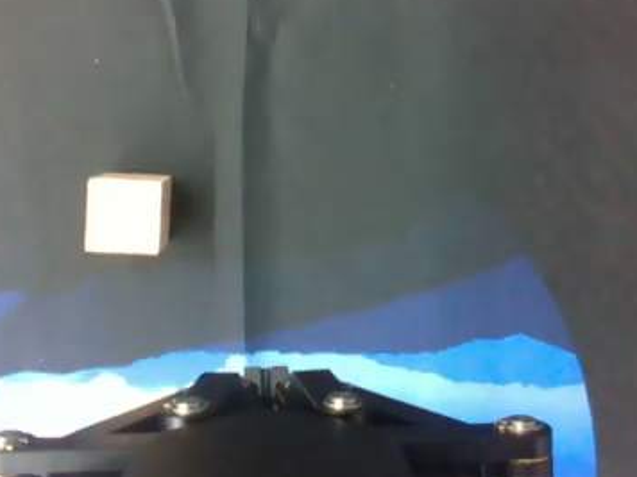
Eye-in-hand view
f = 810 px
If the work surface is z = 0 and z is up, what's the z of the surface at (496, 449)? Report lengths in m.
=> 0.233 m
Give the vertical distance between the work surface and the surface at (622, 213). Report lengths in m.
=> 0.000 m
